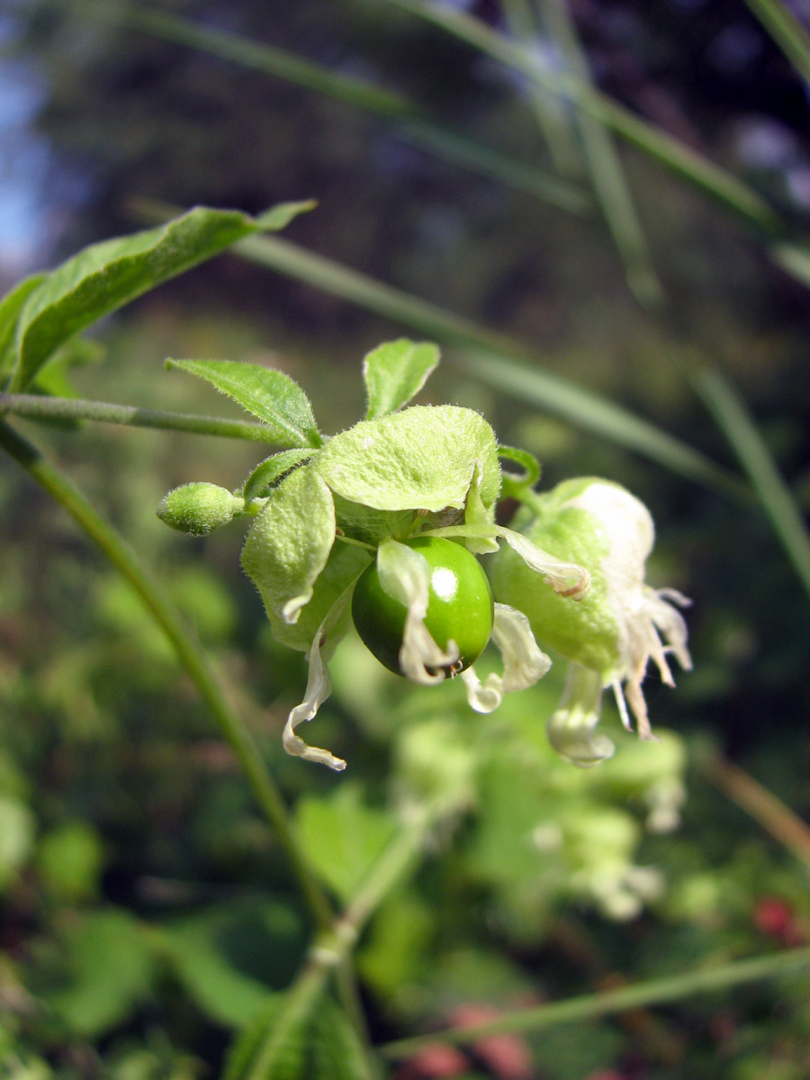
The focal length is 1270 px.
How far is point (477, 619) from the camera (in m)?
0.070
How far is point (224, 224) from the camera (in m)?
0.079
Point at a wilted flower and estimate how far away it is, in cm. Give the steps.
Location: (599, 613)
Opposite edges: (582, 480), (612, 752)
Span in the image = √((612 − 582)² + (752 − 480)²) = 274 px
True span ≈ 1.7 cm
Distance = focal length × true span / span in the image = 1270 × 1.7 / 274 = 7.9 cm
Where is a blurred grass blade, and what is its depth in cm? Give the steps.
Location: (498, 362)
Opposite edges: (251, 237), (748, 500)
Span in the image = √((748 − 251)² + (500 − 237)²) = 562 px
True span ≈ 5.7 cm
Distance = focal length × true span / span in the image = 1270 × 5.7 / 562 = 12.9 cm
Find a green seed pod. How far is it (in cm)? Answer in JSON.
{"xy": [199, 507], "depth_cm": 6.8}
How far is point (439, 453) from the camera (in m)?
0.070
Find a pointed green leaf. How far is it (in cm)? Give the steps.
Location: (124, 277)
Opposite edges: (16, 335), (310, 203)
Span in the image = √((310 − 16)² + (335 − 203)²) = 322 px
True span ≈ 2.0 cm
Distance = focal length × true span / span in the image = 1270 × 2.0 / 322 = 7.9 cm
